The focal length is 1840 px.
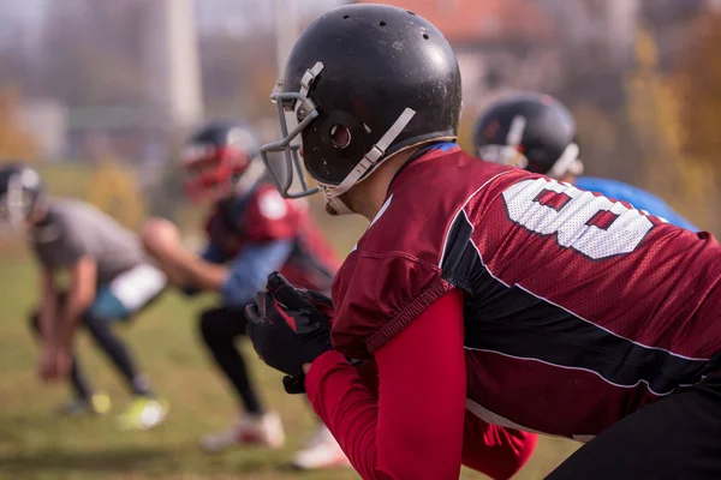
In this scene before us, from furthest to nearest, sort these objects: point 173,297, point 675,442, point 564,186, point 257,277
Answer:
point 173,297 > point 257,277 > point 564,186 > point 675,442

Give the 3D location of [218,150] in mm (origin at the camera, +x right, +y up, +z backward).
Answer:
(-892, 561, -11500)

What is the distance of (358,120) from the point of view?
445 centimetres

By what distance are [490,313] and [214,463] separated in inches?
276

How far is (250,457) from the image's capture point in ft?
36.1

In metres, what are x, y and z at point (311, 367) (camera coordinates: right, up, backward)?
(-0.12, -0.32, -4.56)

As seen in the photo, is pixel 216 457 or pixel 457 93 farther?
pixel 216 457

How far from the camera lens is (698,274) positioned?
12.7 ft

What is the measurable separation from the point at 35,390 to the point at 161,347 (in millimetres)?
3592

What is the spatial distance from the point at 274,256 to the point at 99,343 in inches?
121

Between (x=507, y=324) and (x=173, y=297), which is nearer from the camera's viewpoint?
(x=507, y=324)

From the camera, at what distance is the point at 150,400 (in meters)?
13.1

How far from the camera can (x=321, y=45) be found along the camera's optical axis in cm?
449

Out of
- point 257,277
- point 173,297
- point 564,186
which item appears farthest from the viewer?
point 173,297

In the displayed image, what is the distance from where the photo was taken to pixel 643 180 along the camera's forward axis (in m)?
46.6

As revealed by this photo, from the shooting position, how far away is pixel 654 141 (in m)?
47.1

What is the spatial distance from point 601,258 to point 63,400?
445 inches

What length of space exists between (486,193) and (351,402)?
63 centimetres

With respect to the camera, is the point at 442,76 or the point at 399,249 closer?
the point at 399,249

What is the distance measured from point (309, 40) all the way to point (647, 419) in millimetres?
1408

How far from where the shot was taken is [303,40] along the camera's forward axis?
4.61 meters

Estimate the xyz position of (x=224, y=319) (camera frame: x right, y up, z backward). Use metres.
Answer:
(-0.79, -0.46, -10.62)

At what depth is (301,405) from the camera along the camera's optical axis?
1355 cm
